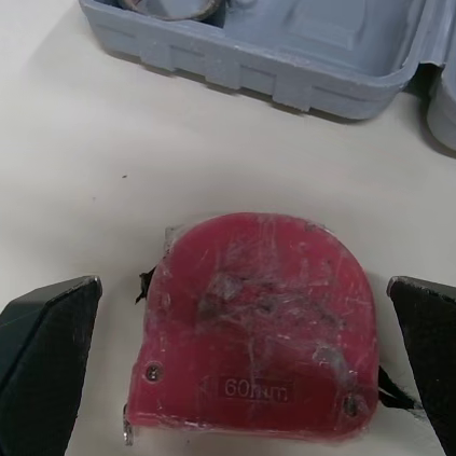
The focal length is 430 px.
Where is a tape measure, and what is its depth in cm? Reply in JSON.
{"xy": [254, 335], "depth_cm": 9.3}
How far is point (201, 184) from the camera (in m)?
0.128
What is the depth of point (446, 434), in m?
0.076
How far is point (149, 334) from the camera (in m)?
0.094
